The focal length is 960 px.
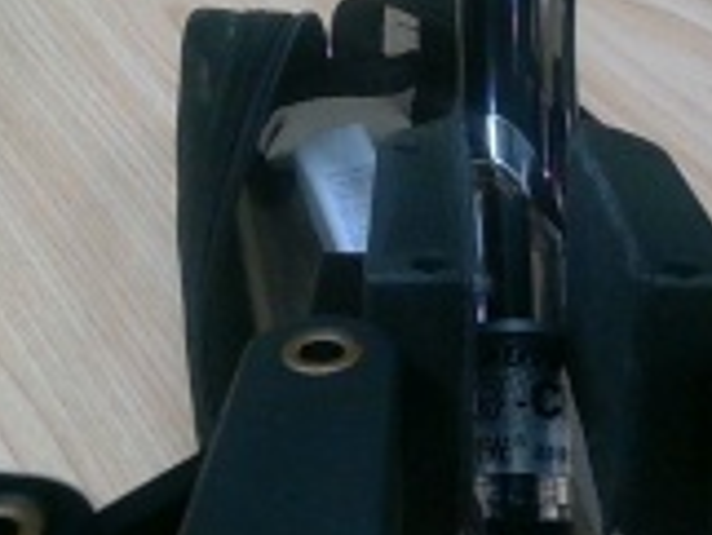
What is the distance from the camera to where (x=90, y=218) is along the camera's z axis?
258mm

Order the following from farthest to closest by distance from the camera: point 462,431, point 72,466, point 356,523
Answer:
point 72,466
point 462,431
point 356,523

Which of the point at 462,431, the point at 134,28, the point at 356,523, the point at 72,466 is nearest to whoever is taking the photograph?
the point at 356,523

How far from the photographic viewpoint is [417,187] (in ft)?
0.298

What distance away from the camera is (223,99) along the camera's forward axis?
0.191 m

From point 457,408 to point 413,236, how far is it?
15 millimetres

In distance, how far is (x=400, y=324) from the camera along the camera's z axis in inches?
3.07

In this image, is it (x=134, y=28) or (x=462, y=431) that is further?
(x=134, y=28)

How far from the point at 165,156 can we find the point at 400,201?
0.625ft

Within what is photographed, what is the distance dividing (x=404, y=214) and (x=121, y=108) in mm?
209

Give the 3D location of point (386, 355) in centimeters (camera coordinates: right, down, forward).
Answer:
(0.2, 0.7, 7.4)

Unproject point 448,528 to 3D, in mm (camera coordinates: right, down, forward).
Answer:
(8, 22, 84)

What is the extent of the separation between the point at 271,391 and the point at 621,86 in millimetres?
235

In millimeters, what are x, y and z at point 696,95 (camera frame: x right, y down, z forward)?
(102, -51, 278)

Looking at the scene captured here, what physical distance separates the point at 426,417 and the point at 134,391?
162mm

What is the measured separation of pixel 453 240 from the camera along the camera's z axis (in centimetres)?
8.2

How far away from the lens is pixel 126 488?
219mm

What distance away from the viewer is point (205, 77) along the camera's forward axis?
199 mm

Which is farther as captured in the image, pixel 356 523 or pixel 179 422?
pixel 179 422

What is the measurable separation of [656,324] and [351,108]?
17.0 cm

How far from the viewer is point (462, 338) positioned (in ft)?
0.258

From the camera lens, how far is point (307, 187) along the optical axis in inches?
9.40
